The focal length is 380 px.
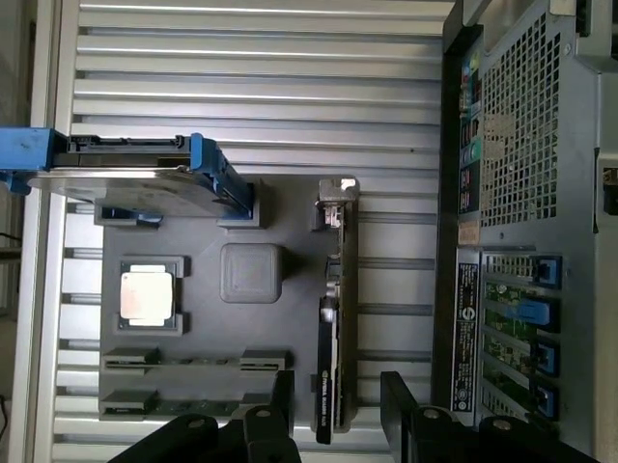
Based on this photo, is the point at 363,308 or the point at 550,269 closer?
the point at 550,269

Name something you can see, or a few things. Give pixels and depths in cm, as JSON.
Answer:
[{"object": "ribbed aluminium table", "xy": [251, 77], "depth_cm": 33.0}, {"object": "square processor chip", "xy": [148, 294], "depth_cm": 30.0}, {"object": "gpu", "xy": [333, 318], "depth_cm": 24.3}, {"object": "grey fixture", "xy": [209, 333], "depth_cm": 31.3}]

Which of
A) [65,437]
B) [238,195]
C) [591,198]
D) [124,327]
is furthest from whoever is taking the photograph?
[65,437]

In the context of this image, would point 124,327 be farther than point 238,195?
Yes

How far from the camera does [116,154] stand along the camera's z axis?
0.563 ft

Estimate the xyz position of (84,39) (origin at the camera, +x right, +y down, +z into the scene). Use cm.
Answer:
(-19.9, -17.6, 33.5)

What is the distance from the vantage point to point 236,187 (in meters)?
0.232

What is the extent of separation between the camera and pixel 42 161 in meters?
0.167

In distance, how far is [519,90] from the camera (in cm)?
22.0

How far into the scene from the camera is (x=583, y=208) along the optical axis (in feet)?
0.545

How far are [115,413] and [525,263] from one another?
0.309m

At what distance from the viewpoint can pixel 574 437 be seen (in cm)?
16.7

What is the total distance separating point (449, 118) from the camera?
308 mm

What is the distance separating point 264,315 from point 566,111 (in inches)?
9.60

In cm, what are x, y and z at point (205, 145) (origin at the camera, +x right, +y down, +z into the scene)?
(-4.4, -3.9, 16.3)

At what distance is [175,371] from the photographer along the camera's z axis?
0.292 meters

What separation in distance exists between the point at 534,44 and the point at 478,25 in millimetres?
77

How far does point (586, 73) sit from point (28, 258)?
1.333 ft
